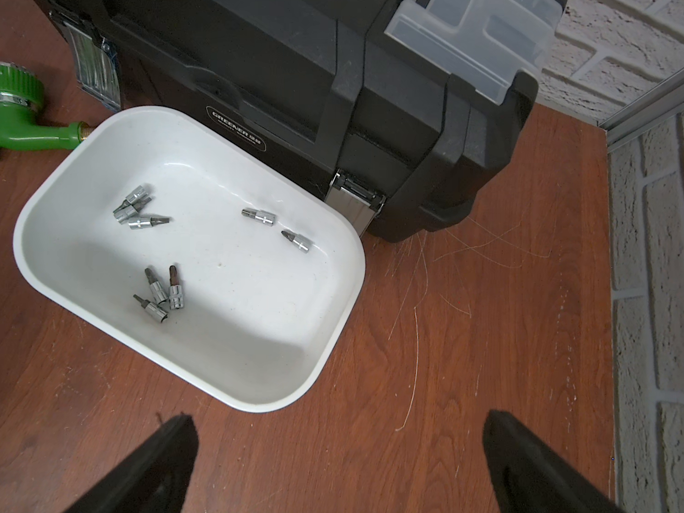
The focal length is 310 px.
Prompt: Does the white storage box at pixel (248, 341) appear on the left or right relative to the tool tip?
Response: left

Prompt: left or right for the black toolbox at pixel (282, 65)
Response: left

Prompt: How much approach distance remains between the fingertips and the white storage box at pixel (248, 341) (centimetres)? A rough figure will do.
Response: 16cm

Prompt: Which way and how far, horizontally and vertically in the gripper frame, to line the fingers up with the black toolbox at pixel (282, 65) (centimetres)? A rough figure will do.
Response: left: 4cm / up: 10cm

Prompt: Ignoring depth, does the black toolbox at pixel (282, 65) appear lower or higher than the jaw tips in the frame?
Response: higher

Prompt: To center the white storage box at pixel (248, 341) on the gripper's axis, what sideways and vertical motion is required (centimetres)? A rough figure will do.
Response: left: 9cm / down: 11cm

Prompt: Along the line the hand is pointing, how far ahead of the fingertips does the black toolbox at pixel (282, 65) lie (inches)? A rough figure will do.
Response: 6in

